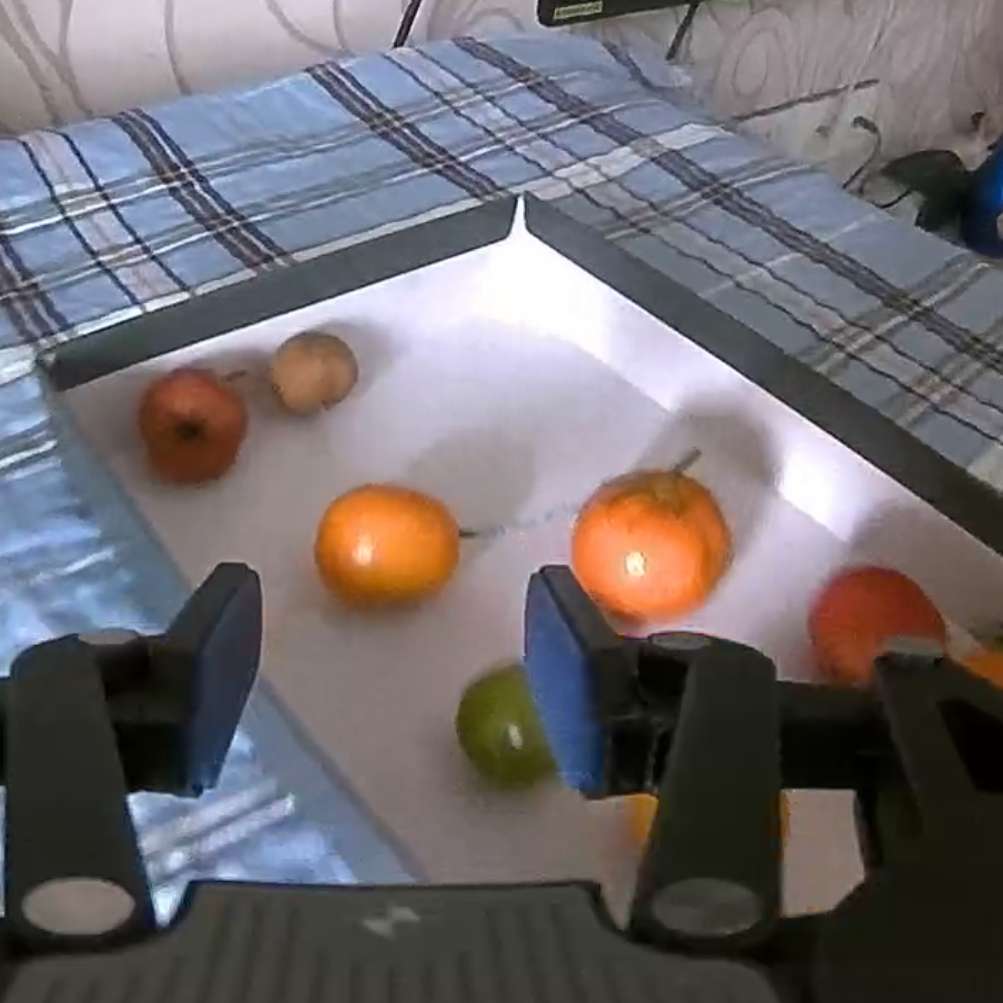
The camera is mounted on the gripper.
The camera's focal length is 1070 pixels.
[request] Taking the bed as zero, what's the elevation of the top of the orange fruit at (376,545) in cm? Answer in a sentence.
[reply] It reaches 3.3 cm.
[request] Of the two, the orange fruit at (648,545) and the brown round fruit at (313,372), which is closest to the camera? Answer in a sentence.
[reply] I'd say the orange fruit.
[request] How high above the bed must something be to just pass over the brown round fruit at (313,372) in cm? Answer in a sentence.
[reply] Its top is 2.2 cm up.
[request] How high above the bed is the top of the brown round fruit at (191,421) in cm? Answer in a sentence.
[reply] Its top is 2.9 cm up.
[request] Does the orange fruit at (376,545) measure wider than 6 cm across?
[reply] No
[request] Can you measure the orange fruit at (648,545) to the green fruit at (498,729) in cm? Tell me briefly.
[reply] 6.0 cm or so.
